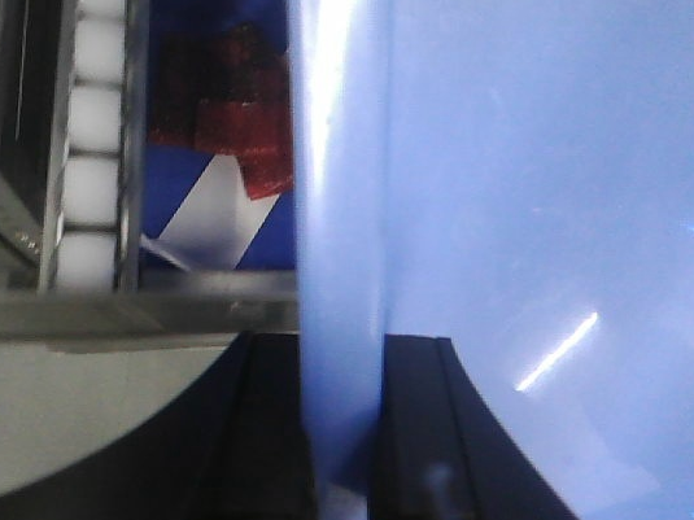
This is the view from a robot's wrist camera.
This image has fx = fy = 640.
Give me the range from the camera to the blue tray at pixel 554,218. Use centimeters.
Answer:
about 16.7 cm
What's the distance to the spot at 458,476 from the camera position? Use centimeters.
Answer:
about 7.6 cm
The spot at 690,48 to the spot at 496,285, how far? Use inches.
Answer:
about 3.0 in
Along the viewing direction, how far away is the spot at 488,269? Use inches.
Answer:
about 6.6 in
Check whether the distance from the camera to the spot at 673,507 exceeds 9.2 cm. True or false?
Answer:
true
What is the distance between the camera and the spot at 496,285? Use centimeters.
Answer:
about 16.9 cm
